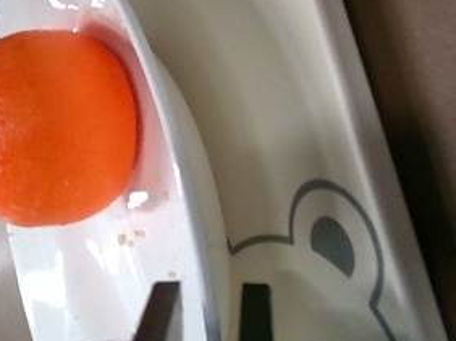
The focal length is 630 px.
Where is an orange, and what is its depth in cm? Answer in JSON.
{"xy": [46, 96], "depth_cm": 20.1}
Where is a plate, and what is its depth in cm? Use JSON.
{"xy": [84, 273], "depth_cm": 27.8}
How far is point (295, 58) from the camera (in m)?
0.17
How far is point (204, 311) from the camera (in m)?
0.14
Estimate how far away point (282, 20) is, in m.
0.17
